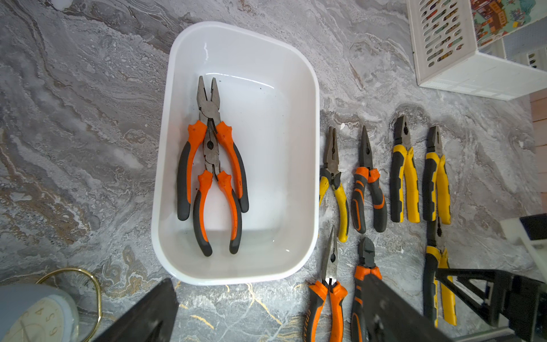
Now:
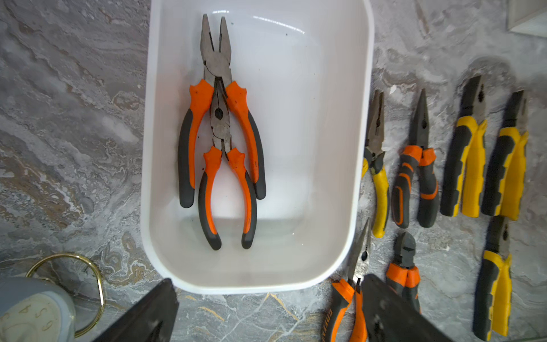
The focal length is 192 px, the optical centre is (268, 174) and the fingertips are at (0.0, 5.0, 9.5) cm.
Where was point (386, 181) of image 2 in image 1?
[345, 195]
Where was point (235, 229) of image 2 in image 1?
[223, 238]
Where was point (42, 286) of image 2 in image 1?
[55, 290]
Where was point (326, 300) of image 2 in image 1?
[305, 303]
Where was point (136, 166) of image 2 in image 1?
[139, 188]
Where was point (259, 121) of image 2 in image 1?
[242, 150]
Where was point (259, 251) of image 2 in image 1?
[244, 257]
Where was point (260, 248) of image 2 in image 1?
[245, 254]
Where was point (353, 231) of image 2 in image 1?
[316, 234]
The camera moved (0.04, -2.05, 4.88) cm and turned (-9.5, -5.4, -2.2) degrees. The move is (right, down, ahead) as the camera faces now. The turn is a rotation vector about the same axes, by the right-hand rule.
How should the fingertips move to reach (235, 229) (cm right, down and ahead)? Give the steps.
In image 1: (223, 238)
Lens distortion: small
Without the rotation = (223, 238) rotated by (9.5, 5.4, 2.2) degrees = (241, 202)
Parallax in y = 202 - 229 = -27 px
Pixels from centre = 202 - 174 = 28 px
Depth = (focal length * move down - pixels from centre * move ahead) / parallax = (192 * (-2.05) - 28 * 4.88) / (-27) = (-393.6 - 136.64) / (-27) = -530.24 / (-27) = 19.6 cm
Right of the camera ≈ -3.4 cm
Down from the camera ≈ 5.2 cm
Offset = (right, down, depth) - fingertips = (-3.4, 5.2, 19.6) - (0.0, 5.0, 9.5) = (-3.4, 0.2, 10.1) cm
Would the fingertips close on that exact spot? no
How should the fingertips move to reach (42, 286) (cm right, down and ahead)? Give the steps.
In image 1: (55, 290)
Lens distortion: small
Without the rotation = (55, 290) rotated by (9.5, 5.4, 2.2) degrees = (102, 236)
Parallax in x = 102 - 42 = 60 px
Pixels from centre = 102 - 268 = -166 px
Depth = (focal length * move right - pixels from centre * move ahead) / parallax = (192 * 0.04 - (-166) * 4.88) / 60 = (7.68 - (-810.08)) / 60 = 817.76 / 60 = 13.6 cm
Right of the camera ≈ -16.2 cm
Down from the camera ≈ 7.4 cm
Offset = (right, down, depth) - fingertips = (-16.2, 7.4, 13.6) - (0.0, 5.0, 9.5) = (-16.2, 2.4, 4.1) cm
Would the fingertips close on that exact spot? no
